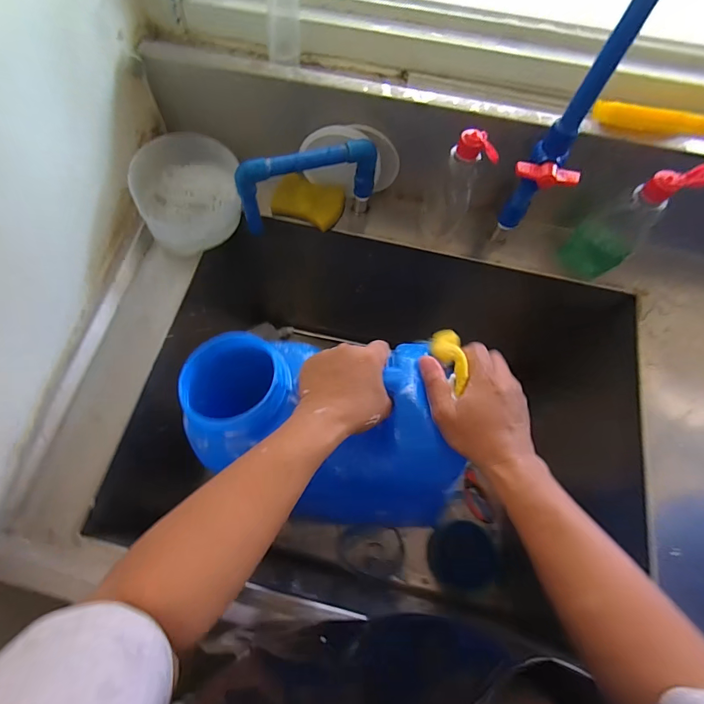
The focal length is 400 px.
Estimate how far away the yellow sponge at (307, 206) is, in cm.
58.0
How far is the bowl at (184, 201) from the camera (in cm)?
55.8
